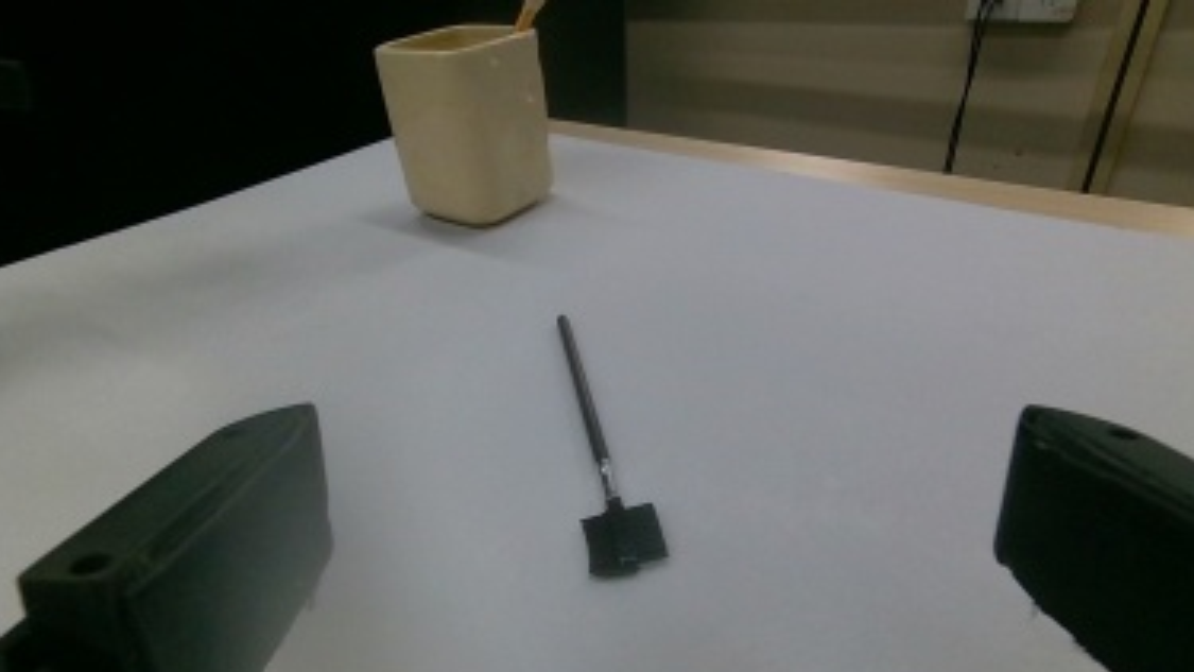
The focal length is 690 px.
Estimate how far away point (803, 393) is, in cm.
28.2
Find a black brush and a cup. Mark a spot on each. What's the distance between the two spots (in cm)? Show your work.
Black brush: at (625, 533), depth ≈ 22.5 cm
Cup: at (460, 71), depth ≈ 39.8 cm
Difference in the image plane ≈ 24.4 cm
Depth difference = 39.8 − 22.5 = 17.3 cm
Total distance = √(difference in the image plane² + depth difference²) = √(24.4² + 17.3²) = 29.9 cm
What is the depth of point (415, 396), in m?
0.308
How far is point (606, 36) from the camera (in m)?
1.424
